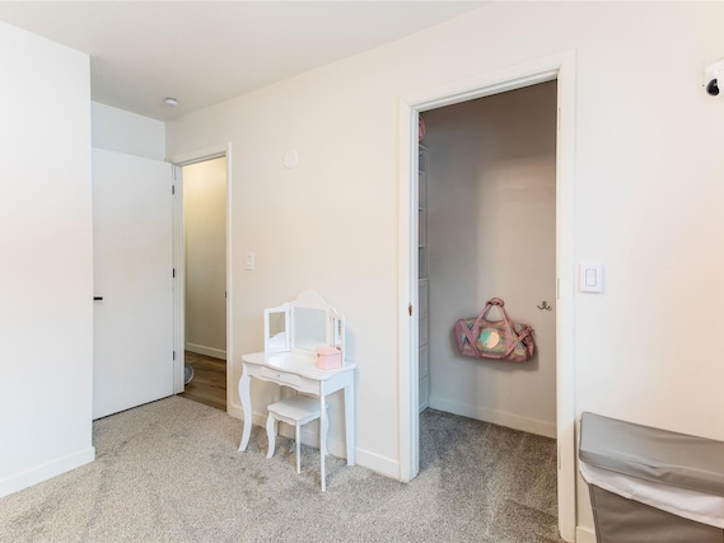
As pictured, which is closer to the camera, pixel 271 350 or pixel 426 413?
pixel 271 350

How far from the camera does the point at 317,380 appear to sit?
6.83ft

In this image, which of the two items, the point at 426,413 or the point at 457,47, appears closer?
the point at 457,47

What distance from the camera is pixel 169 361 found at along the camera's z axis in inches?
134

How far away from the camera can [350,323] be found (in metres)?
2.39

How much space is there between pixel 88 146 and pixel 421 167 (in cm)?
228

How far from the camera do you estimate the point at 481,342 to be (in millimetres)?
2898

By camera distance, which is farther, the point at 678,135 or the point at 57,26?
the point at 57,26

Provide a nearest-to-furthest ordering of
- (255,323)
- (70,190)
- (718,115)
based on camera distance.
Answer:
(718,115), (70,190), (255,323)

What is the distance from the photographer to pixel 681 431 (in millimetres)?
1527

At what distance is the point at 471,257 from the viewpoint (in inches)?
121

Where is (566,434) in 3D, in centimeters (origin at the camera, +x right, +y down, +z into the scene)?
(88, 70, 172)

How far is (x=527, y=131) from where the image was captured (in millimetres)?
2817

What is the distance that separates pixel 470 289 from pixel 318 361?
4.67ft

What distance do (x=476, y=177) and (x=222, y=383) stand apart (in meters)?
3.02

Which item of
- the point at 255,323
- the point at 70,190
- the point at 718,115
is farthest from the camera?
the point at 255,323

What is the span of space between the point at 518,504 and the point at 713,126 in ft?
5.97

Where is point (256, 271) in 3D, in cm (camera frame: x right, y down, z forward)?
(-77, 0, 283)

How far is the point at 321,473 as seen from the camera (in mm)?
2091

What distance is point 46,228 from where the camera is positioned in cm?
214

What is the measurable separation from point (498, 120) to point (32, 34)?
2.93 meters

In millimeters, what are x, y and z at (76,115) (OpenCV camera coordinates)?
(-1695, -930, 2268)

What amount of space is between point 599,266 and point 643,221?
22cm
